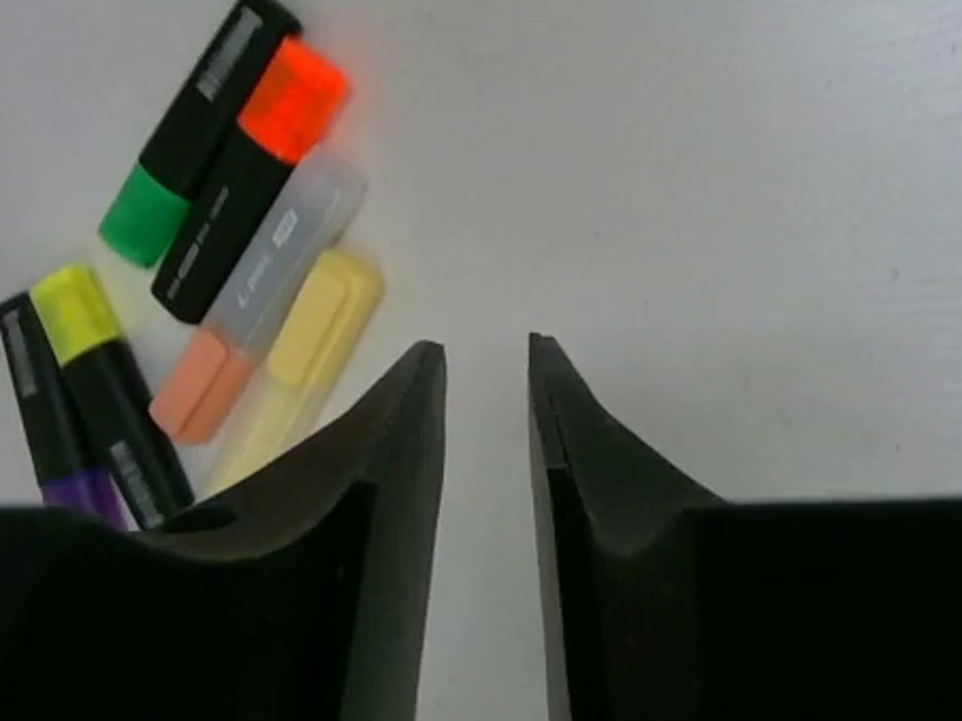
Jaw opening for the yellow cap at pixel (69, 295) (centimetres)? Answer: It's about 2.5 centimetres across.
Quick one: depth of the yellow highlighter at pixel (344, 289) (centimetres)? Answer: That's 26.2 centimetres.
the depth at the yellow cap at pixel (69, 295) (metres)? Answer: Depth: 0.305 metres.
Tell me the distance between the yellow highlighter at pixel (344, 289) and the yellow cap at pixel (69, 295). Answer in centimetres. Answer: They're about 11.7 centimetres apart.
